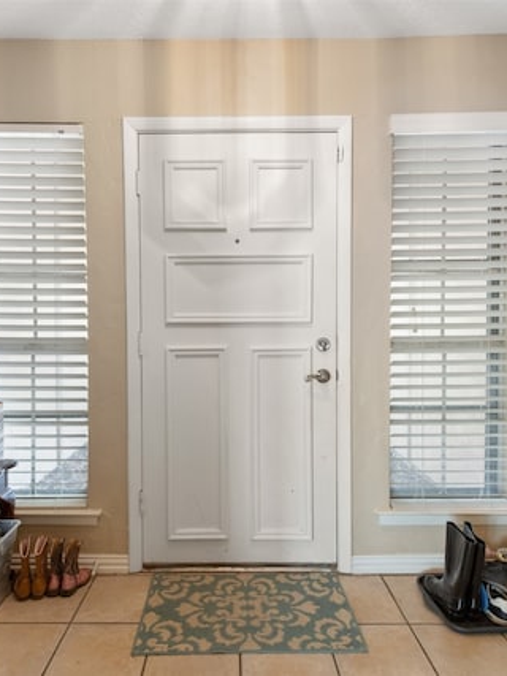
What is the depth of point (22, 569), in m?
1.982
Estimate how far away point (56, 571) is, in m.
2.043
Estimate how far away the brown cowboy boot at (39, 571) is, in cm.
199.9
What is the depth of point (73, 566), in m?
2.059
